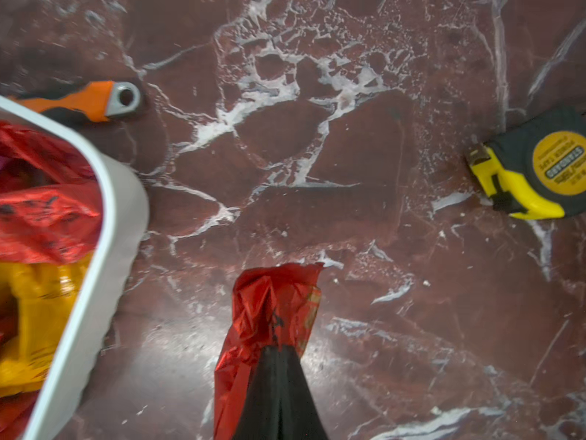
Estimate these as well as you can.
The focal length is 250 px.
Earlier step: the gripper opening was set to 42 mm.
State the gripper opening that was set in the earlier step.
The gripper opening was set to 42 mm.
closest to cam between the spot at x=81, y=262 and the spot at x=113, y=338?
The spot at x=81, y=262
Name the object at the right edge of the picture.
It is a black and yellow tape measure.
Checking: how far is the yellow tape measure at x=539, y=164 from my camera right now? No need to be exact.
181mm
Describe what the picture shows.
A dark gripper tip points at a crumpled red wrapper on a reddish-brown marbled surface, with a white container of red and yellow packets, an orange-handled item and a tape measure around it.
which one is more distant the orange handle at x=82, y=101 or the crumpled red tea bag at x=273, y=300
The orange handle
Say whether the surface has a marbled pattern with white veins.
Yes, it does.
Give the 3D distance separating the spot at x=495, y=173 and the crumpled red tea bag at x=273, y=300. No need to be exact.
195mm
